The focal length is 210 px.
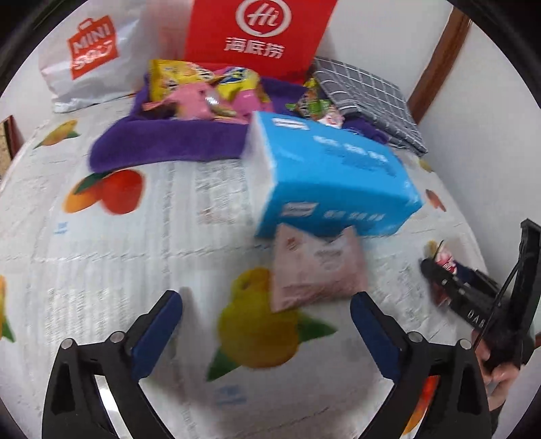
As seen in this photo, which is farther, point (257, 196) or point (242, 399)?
point (257, 196)

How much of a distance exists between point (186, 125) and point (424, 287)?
0.917ft

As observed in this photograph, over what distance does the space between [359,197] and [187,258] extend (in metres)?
0.123

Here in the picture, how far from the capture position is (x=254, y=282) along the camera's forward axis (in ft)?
0.431

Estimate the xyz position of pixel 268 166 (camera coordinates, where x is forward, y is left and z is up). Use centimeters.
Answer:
(11.8, -0.1, 4.0)

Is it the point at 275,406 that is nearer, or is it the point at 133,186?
the point at 275,406

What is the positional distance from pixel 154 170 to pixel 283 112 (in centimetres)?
21.4

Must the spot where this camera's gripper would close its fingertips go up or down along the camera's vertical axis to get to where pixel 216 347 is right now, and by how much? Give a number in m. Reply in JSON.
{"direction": "down", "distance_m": 0.029}

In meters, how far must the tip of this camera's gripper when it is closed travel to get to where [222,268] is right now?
0.031

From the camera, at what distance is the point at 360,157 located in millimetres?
143

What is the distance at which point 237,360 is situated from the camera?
0.100 meters

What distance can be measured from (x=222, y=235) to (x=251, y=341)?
0.074 m

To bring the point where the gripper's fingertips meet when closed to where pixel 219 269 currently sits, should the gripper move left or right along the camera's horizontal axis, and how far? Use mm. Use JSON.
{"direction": "left", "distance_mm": 30}

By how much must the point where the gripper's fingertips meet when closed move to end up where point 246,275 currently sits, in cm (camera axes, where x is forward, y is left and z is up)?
(0.2, 1.3, 0.8)

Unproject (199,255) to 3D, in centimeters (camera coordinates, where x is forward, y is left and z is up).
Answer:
(13.1, 4.4, -1.4)

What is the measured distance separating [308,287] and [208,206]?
94 mm

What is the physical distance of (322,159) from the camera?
0.125m

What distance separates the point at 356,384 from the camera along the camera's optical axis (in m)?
0.104

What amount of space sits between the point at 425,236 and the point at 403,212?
0.355 feet

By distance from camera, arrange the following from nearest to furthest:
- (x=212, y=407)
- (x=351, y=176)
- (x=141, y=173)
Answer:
(x=212, y=407) < (x=351, y=176) < (x=141, y=173)

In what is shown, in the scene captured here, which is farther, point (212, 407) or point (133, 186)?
point (133, 186)

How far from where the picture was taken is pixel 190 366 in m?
0.091

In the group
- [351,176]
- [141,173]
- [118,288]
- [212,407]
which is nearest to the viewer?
[212,407]

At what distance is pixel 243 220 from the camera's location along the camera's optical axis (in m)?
0.156

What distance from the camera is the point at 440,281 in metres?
0.151

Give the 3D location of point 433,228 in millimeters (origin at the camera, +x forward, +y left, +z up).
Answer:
(240, -252, 9)

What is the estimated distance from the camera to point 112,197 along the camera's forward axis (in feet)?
0.434
